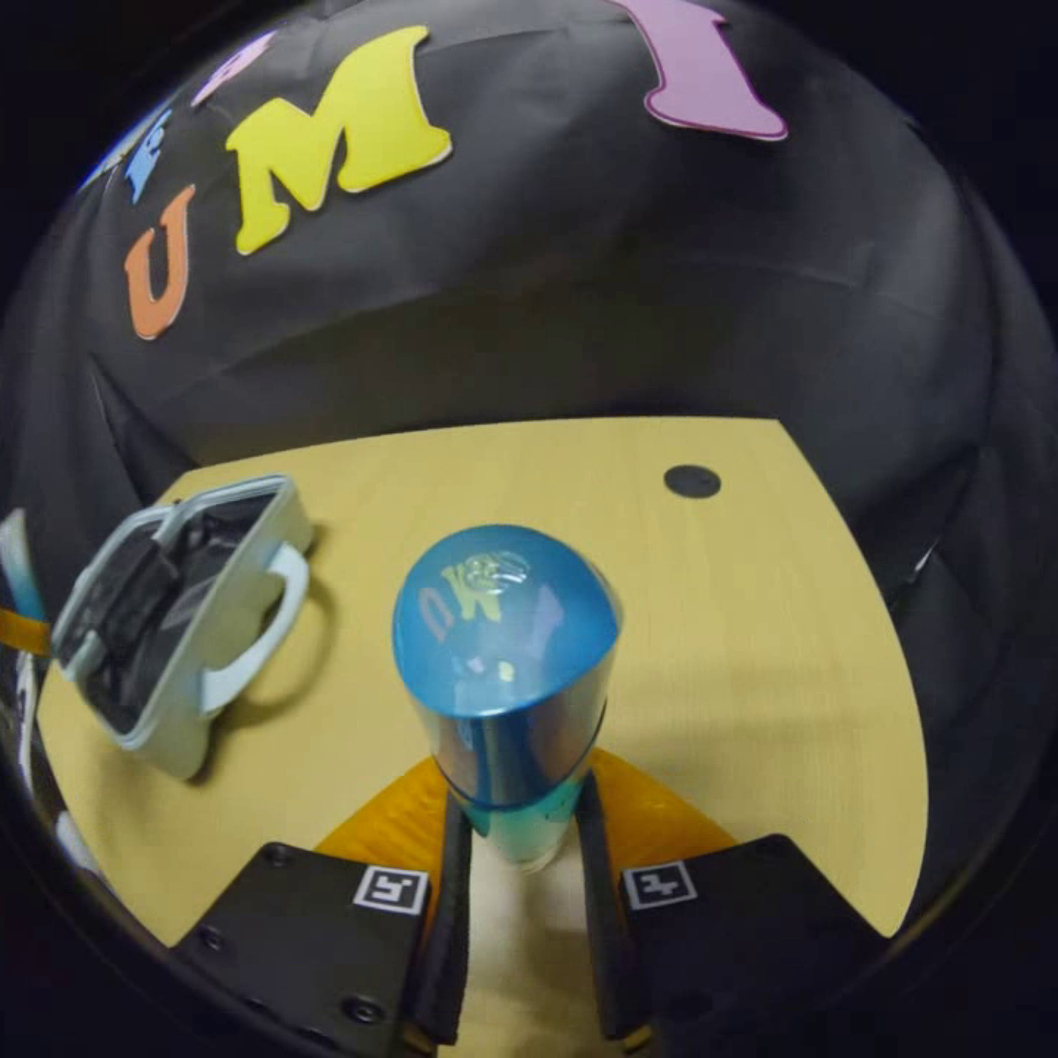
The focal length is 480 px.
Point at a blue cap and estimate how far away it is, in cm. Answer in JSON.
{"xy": [504, 619], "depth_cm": 6.6}
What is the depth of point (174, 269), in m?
0.440
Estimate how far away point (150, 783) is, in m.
0.270
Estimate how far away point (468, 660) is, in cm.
6.4
